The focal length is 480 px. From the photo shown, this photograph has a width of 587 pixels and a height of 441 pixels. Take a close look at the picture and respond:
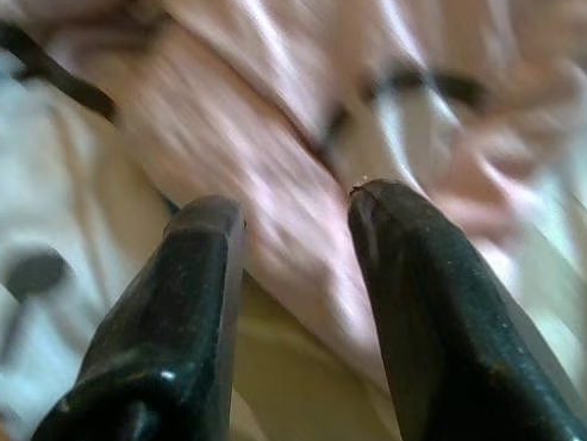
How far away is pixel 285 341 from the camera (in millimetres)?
151

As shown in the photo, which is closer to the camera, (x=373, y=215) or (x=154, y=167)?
(x=373, y=215)

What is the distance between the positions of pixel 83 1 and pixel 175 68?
55mm

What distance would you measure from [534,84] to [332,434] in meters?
0.122

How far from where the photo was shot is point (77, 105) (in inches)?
5.73

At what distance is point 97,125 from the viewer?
0.142 m

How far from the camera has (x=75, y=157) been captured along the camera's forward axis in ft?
0.457

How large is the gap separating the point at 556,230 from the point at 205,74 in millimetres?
112

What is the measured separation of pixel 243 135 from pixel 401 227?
0.196 feet

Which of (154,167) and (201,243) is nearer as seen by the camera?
(201,243)

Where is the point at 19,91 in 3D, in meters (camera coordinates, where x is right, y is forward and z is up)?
(-0.086, 0.147, 0.041)

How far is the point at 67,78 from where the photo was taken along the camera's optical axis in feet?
0.491

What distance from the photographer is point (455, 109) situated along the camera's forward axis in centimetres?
13.7

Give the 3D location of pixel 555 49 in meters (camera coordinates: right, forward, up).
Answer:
(0.078, 0.140, 0.051)

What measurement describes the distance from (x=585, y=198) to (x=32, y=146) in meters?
0.169

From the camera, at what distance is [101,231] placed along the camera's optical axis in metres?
0.134

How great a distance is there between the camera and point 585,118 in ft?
0.473

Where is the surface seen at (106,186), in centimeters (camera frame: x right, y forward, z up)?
(-5.5, 13.7, 1.0)

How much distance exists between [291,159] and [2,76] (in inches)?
3.90

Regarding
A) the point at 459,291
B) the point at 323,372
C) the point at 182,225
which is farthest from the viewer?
the point at 323,372

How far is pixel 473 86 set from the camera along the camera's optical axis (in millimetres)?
137

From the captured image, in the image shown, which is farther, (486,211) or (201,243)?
(486,211)

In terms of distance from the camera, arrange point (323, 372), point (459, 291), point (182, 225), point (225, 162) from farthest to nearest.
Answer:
point (323, 372) > point (225, 162) > point (182, 225) > point (459, 291)
